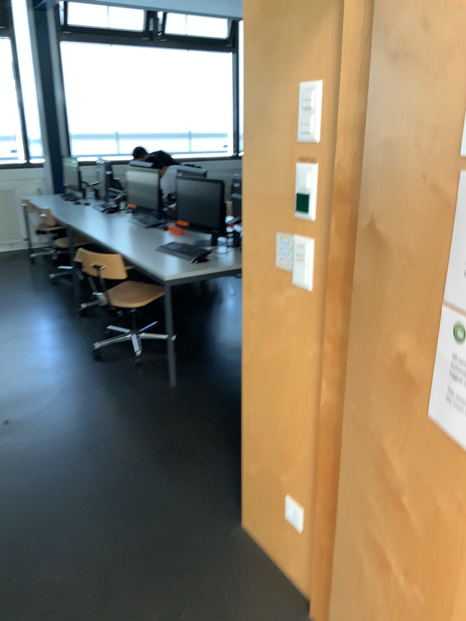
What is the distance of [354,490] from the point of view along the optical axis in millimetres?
1206

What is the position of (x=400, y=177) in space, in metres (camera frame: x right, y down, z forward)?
(0.31, -0.23, 0.95)

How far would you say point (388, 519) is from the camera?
3.48ft

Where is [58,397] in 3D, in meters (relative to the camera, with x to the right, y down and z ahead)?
(-1.06, 0.57, 3.16)

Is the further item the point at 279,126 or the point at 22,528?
the point at 22,528

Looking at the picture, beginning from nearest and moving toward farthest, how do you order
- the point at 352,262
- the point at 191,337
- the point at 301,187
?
the point at 352,262
the point at 301,187
the point at 191,337

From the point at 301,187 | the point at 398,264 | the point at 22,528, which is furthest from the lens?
the point at 22,528

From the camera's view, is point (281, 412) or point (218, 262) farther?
point (218, 262)

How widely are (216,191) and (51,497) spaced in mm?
2222

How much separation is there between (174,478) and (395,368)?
167 centimetres

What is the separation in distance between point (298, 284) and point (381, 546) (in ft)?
2.26

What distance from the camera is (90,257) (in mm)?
3484

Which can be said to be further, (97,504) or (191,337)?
(191,337)

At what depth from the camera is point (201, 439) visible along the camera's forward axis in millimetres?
2750

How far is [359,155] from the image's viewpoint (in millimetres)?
1134

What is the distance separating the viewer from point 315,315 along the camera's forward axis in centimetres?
144

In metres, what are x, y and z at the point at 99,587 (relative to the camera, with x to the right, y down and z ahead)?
(-0.47, 1.00, 1.84)

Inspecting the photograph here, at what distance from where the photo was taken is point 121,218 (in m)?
4.83

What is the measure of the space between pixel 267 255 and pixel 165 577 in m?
1.23

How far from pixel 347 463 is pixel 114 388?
7.49 ft

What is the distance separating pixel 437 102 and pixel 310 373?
2.80 ft

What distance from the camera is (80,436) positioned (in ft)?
9.04

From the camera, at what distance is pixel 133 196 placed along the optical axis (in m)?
4.85
